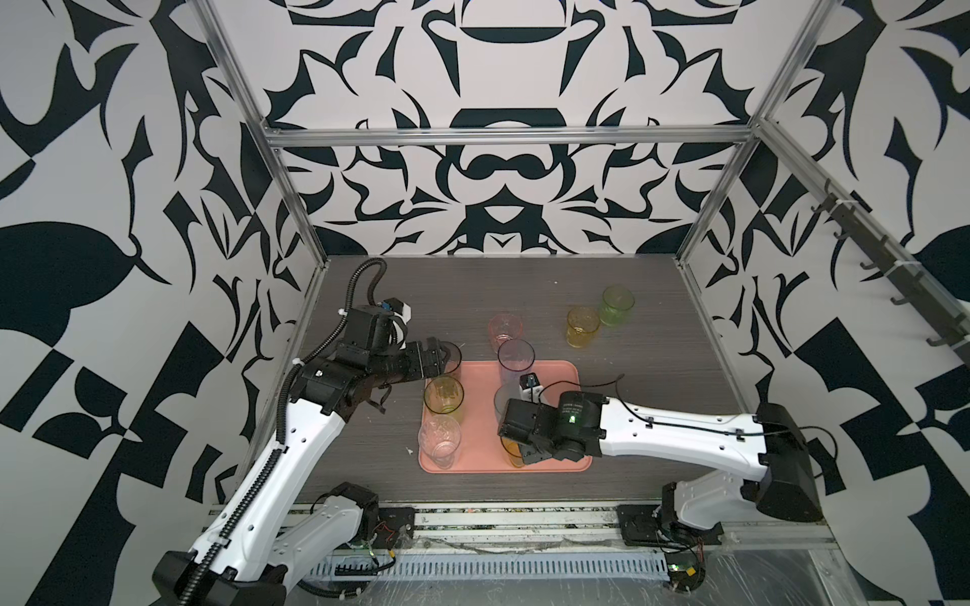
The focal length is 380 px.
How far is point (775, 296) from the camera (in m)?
0.889
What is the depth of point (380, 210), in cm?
116.2
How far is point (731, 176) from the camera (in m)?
1.033
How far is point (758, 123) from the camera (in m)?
0.922
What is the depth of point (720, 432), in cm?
44.7
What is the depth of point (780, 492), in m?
0.409
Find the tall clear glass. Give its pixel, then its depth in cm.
(440, 441), 85.0 cm
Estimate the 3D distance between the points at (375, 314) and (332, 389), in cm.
11.9
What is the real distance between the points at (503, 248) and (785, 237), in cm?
74.4
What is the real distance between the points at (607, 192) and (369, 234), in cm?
73.7
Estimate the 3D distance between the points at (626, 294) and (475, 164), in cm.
54.2
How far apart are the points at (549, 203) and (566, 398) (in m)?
0.750
